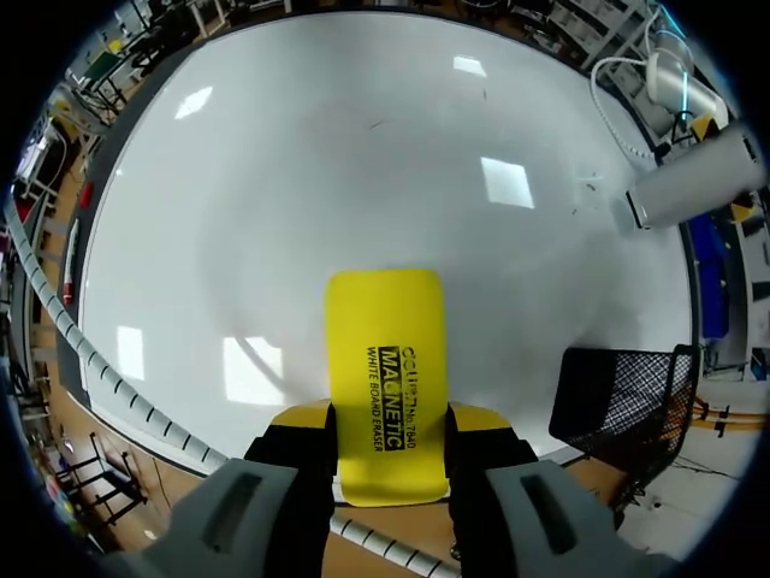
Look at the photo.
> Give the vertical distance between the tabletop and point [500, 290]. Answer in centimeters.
About 0.0 centimetres.
